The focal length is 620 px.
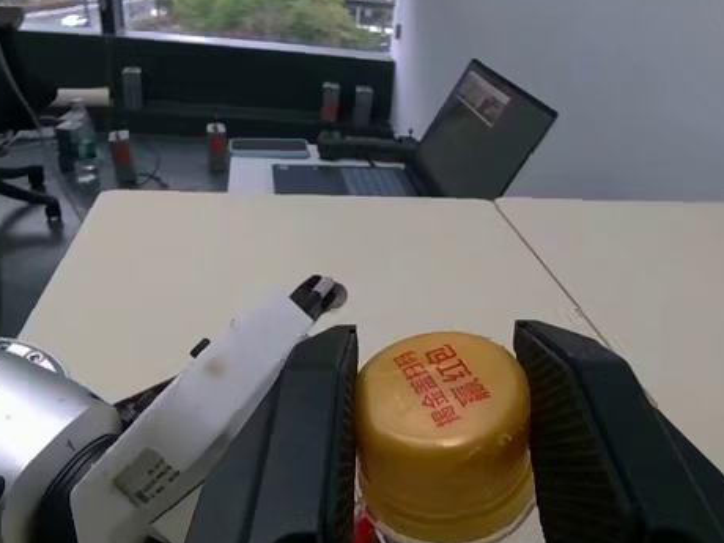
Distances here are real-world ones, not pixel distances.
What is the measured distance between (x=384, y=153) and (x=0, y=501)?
90.2 centimetres

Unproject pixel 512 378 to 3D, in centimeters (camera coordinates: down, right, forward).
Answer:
(1.5, 2.1, 8.6)

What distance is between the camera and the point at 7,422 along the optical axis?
0.171m

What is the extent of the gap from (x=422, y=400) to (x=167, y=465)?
65 mm

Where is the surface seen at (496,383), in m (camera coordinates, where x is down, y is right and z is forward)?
(0.016, 0.019, 0.085)

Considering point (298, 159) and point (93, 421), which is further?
point (298, 159)

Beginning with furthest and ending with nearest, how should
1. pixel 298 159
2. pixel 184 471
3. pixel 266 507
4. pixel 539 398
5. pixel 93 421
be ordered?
pixel 298 159 → pixel 93 421 → pixel 184 471 → pixel 539 398 → pixel 266 507

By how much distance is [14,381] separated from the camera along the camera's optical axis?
18.4 cm

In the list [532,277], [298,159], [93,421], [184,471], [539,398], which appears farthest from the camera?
[298,159]

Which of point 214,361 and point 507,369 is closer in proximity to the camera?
point 507,369

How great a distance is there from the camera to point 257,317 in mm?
130

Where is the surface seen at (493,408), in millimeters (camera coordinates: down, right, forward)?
(18, 18, 82)

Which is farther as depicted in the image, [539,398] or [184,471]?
[184,471]

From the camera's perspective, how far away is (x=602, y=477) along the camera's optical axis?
0.065 meters

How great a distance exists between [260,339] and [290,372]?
4.8cm

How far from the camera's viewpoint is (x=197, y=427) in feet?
0.391

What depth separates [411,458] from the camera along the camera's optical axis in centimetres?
7.9

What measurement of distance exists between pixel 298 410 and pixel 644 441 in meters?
0.039

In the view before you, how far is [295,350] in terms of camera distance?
0.088 m

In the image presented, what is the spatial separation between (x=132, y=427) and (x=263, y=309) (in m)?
0.036

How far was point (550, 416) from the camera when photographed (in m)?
0.081

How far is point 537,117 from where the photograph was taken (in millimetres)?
910

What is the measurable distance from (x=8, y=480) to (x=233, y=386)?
8.3cm
